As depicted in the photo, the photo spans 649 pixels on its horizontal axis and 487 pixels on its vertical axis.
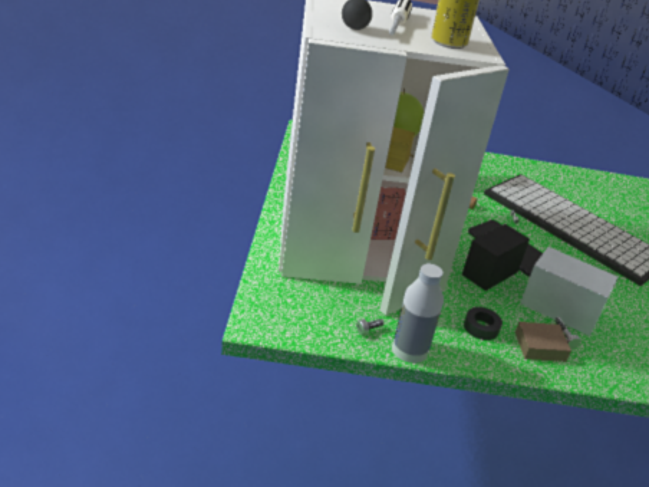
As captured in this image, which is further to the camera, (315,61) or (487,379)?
(487,379)

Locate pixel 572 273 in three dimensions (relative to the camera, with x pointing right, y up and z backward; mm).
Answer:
(392, -48, -1088)

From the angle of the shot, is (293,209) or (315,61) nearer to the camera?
(315,61)

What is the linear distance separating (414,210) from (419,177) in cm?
5.4

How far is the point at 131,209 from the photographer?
259.2cm

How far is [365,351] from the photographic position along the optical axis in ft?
3.294

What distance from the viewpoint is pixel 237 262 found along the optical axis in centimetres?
241.4

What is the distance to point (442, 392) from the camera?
2.029 meters

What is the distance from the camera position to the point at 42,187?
2.632 meters

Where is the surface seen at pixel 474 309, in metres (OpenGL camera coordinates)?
(0.235, -0.103, -1.083)

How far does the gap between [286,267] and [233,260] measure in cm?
133.5

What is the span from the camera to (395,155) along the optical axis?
1.029 metres

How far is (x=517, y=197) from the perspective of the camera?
139.8 cm

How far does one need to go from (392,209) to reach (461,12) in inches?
14.63

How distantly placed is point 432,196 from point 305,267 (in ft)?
0.817

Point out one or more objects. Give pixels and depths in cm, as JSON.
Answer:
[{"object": "keyboard", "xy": [580, 229], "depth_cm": 133.2}, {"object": "box", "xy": [494, 256], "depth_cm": 111.7}, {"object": "ball", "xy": [356, 13], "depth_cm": 93.0}]

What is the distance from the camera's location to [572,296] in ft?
3.544
